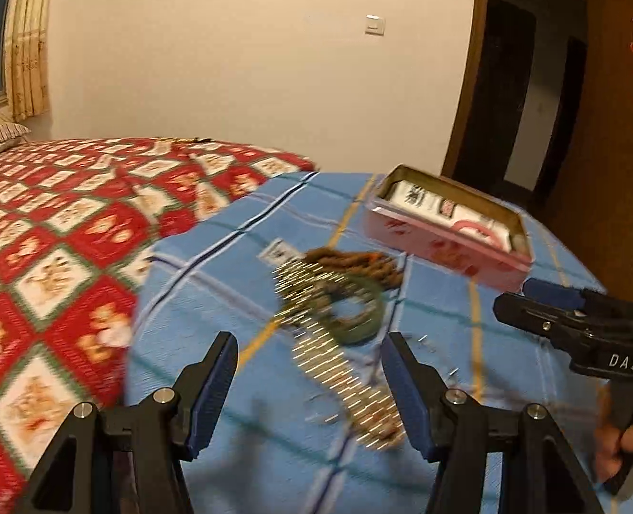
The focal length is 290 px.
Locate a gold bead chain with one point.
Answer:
(343,371)

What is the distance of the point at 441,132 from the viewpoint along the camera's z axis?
3.972ft

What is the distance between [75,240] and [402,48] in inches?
53.94

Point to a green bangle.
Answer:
(355, 317)

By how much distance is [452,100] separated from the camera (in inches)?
43.62

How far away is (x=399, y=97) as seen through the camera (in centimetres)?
117.1

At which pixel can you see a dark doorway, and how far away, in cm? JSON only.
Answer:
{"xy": [525, 114], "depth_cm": 211.9}

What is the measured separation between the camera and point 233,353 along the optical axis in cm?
11.0

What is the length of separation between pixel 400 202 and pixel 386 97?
1.05 metres

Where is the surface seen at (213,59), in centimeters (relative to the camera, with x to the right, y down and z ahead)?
(-52.9, -103.5, 121.7)

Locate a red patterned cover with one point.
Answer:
(42, 258)

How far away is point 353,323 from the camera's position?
0.20 meters

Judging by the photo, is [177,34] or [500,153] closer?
[177,34]

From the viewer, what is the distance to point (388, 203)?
0.29m

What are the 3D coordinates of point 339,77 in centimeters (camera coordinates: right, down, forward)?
(11.2, -83.3, 117.8)

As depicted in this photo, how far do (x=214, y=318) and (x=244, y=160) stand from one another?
36.6 centimetres

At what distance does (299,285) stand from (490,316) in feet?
0.59

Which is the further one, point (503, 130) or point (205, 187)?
point (503, 130)

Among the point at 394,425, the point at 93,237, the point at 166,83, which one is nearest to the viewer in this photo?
the point at 394,425

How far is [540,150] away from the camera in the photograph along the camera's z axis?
2.26 m

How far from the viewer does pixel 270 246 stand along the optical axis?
268mm
